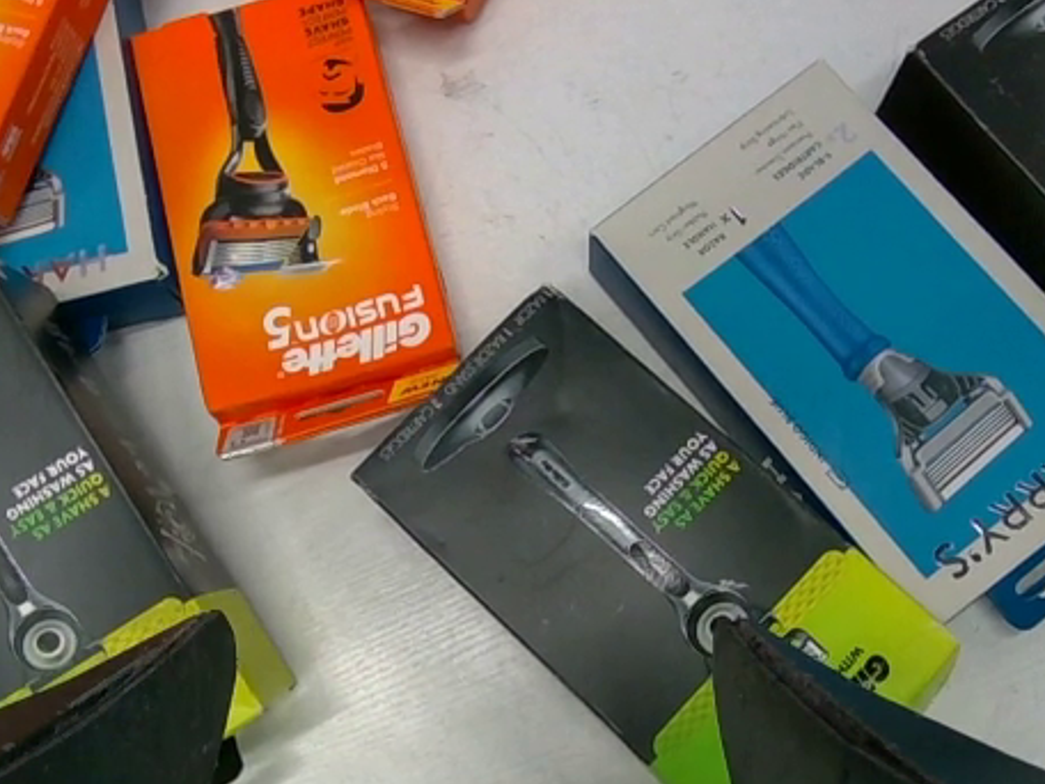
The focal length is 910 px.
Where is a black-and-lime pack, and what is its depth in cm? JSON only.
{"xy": [564, 484], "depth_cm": 29.9}
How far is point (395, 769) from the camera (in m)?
0.340
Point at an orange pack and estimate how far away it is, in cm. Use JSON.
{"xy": [310, 276], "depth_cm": 35.2}
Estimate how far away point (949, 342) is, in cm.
31.8
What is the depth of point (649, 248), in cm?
33.2
